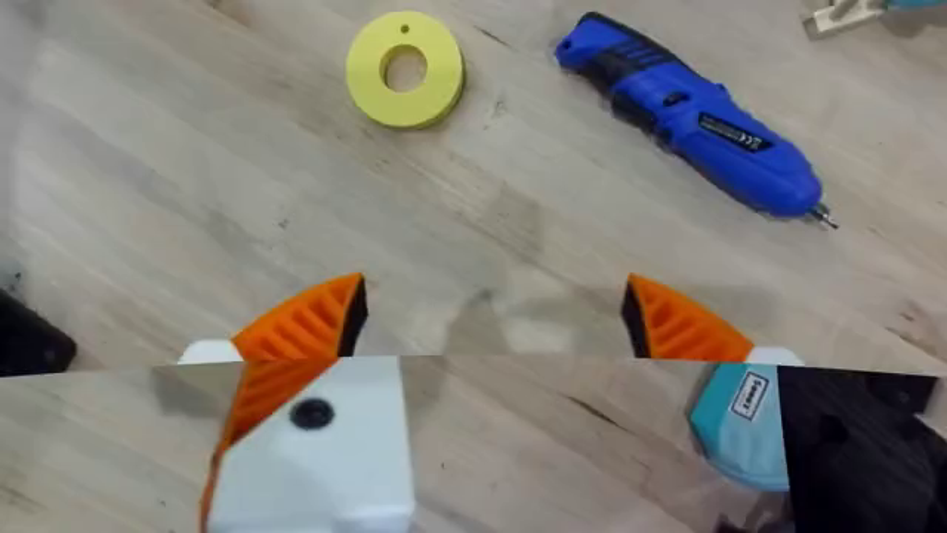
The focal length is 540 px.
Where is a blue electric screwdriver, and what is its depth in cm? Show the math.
Position in the image: (678, 105)
Opposite edges: (573, 31), (829, 213)
Size in pixels = √((829 − 573)² + (213 − 31)²) = 314 px
Real size ≈ 22.3 cm
Distance = focal length × real size ÷ size in pixels = 540 × 22.3 ÷ 314 = 38.4 cm
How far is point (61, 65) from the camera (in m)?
0.450
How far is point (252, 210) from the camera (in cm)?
42.9
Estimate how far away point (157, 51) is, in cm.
44.3
